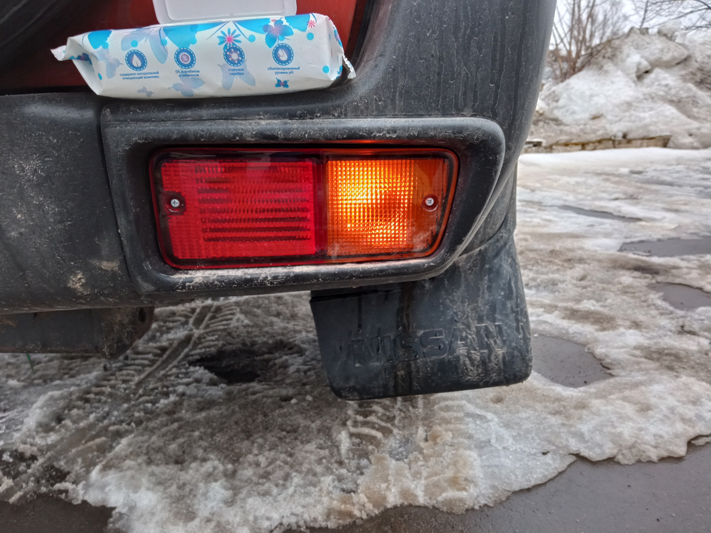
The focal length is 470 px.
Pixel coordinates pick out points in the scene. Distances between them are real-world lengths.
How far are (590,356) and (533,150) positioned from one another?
994 cm

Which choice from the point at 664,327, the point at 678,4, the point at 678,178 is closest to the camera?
the point at 664,327

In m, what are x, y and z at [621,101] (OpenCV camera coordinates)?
(6.59, -4.10, 11.70)

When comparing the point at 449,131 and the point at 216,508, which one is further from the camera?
the point at 216,508

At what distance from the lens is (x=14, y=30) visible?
73 centimetres

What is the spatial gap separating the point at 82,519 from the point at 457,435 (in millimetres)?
1017

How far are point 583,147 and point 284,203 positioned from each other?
37.4 feet

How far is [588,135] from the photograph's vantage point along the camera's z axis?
11.2 meters

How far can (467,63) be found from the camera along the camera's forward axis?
2.65ft

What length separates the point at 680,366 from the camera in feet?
5.72

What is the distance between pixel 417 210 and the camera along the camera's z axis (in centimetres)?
90

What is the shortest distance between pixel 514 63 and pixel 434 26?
16cm

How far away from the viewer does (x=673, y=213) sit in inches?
169

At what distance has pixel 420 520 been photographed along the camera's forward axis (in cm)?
114

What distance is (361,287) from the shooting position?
1.21 m

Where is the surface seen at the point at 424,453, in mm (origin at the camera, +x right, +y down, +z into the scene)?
(196, 534, 1345)

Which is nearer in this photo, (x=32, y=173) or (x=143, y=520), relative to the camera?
(x=32, y=173)

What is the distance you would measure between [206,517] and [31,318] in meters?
0.63

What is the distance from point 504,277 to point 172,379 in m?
1.22

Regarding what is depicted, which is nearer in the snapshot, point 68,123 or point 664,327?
point 68,123

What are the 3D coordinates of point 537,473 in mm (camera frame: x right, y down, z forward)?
(490, 559, 1271)

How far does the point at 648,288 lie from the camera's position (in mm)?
2492

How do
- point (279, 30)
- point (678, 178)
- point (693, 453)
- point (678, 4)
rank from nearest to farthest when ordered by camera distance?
point (279, 30)
point (693, 453)
point (678, 178)
point (678, 4)
